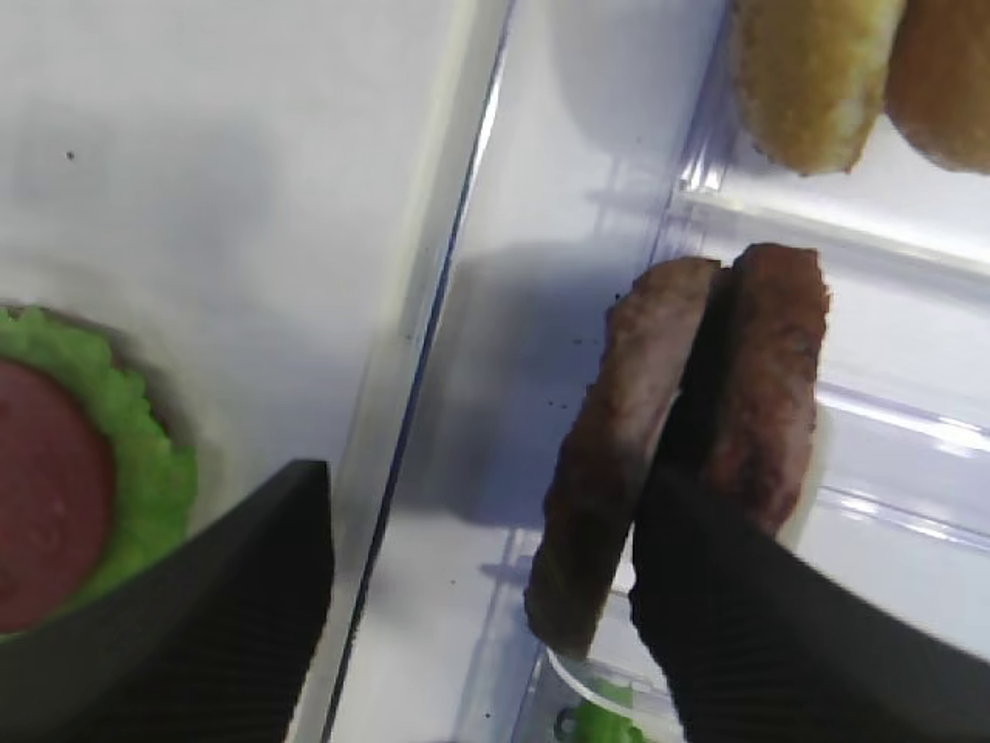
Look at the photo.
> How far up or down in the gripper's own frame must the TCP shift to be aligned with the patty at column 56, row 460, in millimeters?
41 millimeters down
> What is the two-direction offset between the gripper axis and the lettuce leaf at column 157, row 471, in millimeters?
98 millimeters left, 46 millimeters down
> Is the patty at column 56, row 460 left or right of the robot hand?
Left
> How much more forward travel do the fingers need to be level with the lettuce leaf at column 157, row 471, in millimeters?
88 millimeters
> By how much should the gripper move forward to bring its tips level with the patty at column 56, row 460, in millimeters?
86 millimeters
